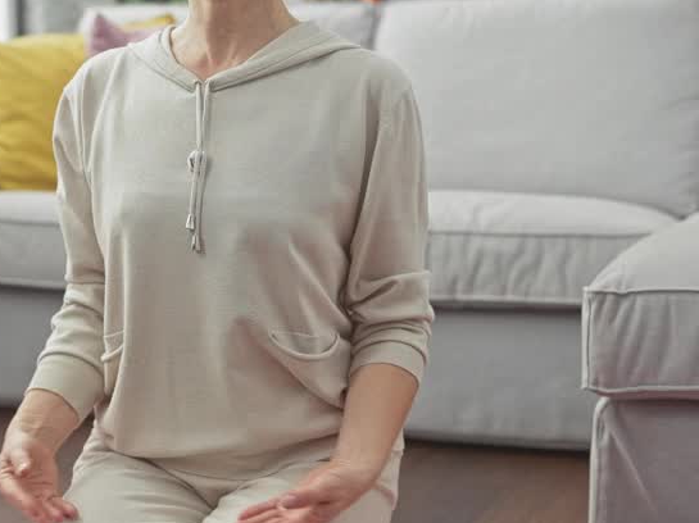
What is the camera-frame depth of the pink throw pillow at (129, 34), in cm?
342.8
